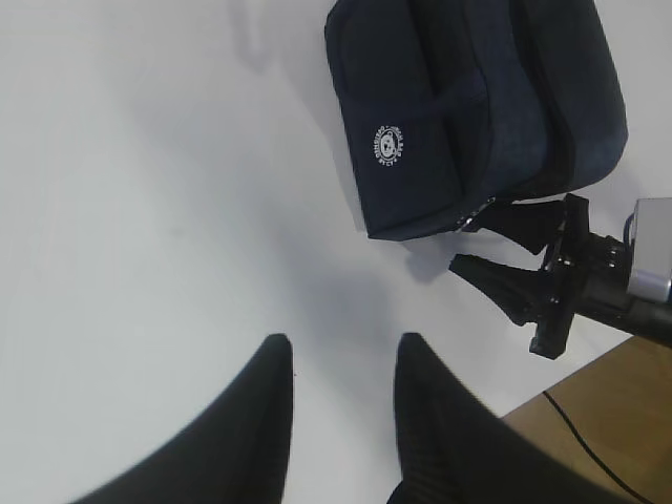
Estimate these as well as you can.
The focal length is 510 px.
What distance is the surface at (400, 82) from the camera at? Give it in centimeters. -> 36.9 centimeters
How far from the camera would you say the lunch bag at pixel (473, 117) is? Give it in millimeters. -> 312 millimeters
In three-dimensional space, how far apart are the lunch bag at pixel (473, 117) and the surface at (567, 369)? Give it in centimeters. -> 31.6 centimeters
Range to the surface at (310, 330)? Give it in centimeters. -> 44.3 centimeters
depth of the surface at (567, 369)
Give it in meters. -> 0.508 meters
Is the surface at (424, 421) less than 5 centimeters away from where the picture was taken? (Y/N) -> N
